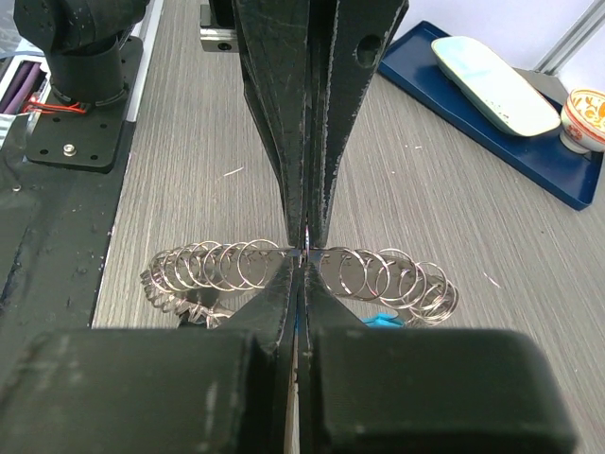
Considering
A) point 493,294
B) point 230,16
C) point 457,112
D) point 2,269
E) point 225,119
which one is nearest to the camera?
point 230,16

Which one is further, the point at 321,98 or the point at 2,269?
the point at 2,269

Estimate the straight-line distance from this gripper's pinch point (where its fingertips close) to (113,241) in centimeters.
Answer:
22.0

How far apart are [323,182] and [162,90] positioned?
34.7cm

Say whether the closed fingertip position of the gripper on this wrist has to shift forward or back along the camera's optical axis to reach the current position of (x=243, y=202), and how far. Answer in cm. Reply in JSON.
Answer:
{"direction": "forward", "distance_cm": 20.9}

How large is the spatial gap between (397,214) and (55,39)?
13.42 inches

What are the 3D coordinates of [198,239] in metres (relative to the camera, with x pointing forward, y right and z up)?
(0.326, -0.093, -0.012)

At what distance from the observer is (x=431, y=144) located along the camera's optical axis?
1.580 ft

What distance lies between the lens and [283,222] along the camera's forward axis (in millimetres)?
358

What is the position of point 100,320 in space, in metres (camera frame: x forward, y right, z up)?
(0.271, -0.150, -0.069)

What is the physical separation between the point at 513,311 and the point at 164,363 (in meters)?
0.415

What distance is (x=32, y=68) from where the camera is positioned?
1.246 feet

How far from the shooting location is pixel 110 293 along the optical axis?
11.14 inches

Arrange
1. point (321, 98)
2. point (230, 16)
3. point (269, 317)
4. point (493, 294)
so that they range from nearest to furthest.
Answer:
point (269, 317) < point (321, 98) < point (230, 16) < point (493, 294)

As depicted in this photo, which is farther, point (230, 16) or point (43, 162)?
point (43, 162)

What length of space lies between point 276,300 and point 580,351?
15.99 inches

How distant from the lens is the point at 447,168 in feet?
1.521

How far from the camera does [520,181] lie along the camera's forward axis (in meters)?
0.490

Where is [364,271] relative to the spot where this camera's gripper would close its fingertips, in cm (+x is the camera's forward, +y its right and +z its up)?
(1.4, 2.9, -0.2)

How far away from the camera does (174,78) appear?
425mm

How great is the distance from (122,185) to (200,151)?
83 mm

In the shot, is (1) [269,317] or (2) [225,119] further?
(2) [225,119]

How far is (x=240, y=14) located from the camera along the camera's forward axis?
0.333 ft

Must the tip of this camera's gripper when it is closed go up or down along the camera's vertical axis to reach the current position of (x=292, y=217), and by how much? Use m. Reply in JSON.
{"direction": "up", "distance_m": 0.022}

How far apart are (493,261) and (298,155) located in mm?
350

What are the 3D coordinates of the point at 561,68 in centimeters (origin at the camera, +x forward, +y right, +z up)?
(71.2, 50.2, 30.7)

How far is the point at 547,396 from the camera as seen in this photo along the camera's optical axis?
3.1 centimetres
